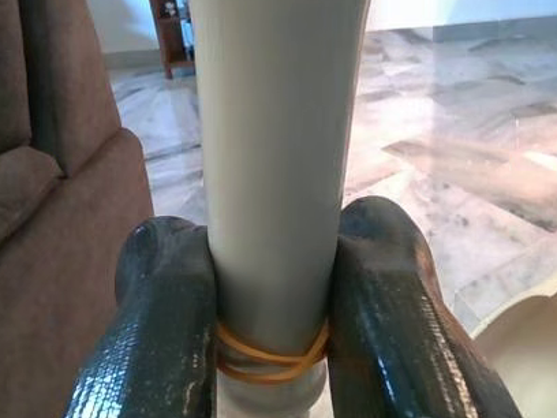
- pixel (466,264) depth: 1.34 m
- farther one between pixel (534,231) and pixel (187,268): Pixel (534,231)
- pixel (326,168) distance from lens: 0.07 m
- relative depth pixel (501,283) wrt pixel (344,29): 1.21 m
